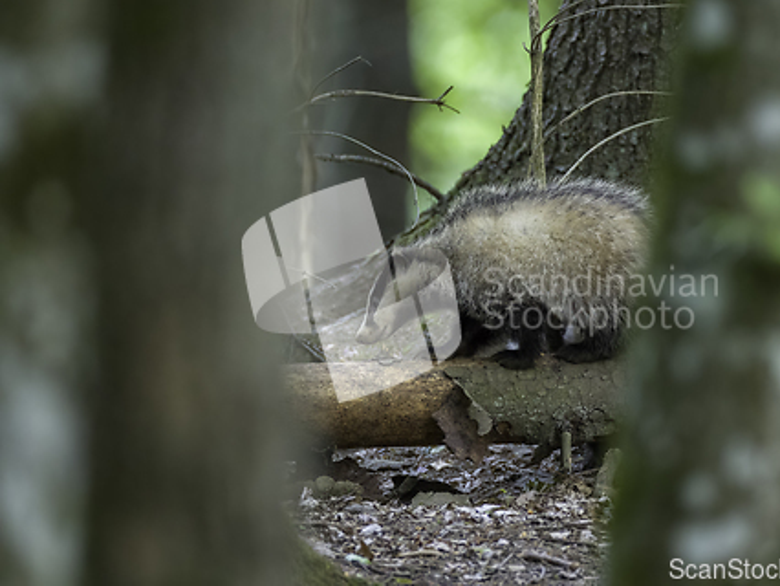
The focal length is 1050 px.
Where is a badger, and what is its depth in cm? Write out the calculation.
Pixel: (526, 268)
Edges: (368, 297), (643, 246)
Span in pixels = √((643 − 368)² + (297 − 246)²) = 280 px
True span ≈ 70.7 cm
Depth = focal length × true span ÷ span in pixels = 1050 × 70.7 ÷ 280 = 265.1 cm
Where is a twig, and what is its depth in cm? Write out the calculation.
Pixel: (383, 96)
Edges: (301, 105), (458, 112)
Span in pixels = √((458 − 301)² + (112 − 105)²) = 157 px
True span ≈ 36.1 cm
Depth = focal length × true span ÷ span in pixels = 1050 × 36.1 ÷ 157 = 241.4 cm
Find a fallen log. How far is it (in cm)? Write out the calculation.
Pixel: (442, 401)
Edges: (288, 401), (621, 401)
Span in pixels = 621 − 288 = 333 px
True span ≈ 75.3 cm
Depth = focal length × true span ÷ span in pixels = 1050 × 75.3 ÷ 333 = 237.4 cm
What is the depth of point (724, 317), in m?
1.23
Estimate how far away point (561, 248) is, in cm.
262.7
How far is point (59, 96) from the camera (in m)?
1.18
